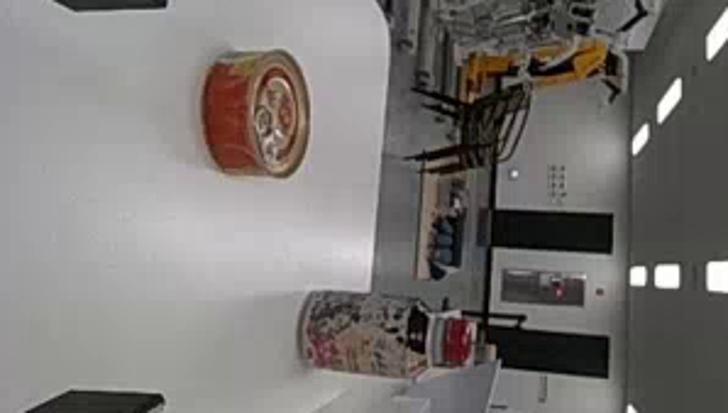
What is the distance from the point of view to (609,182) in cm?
812.6

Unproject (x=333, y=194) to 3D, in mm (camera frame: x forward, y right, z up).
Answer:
(495, -27, 11)

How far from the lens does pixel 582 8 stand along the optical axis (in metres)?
3.403

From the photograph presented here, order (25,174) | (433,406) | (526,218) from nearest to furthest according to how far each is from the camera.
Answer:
(25,174) → (433,406) → (526,218)

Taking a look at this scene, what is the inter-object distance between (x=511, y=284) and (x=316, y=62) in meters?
8.764

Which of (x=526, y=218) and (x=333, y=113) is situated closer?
(x=333, y=113)

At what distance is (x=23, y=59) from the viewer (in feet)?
0.652

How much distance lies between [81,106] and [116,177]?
34 mm

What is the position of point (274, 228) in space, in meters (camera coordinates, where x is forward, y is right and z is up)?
(0.388, -0.062, -0.016)

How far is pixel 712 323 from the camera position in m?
4.831

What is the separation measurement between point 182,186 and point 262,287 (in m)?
0.114

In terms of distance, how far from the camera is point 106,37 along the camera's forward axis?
0.233m

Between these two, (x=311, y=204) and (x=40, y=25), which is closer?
(x=40, y=25)

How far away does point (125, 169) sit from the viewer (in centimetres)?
24.8

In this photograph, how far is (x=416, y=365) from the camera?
0.407 m

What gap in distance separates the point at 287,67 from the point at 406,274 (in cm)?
400.9

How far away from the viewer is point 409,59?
12.726 ft

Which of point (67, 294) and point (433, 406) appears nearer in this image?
point (67, 294)

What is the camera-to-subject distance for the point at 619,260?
324.95 inches

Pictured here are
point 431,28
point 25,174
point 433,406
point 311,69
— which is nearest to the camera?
point 25,174

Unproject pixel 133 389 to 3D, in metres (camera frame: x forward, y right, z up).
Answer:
(0.260, -0.107, -0.086)

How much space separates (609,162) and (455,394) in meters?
8.029

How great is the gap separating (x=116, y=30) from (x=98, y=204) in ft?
0.247
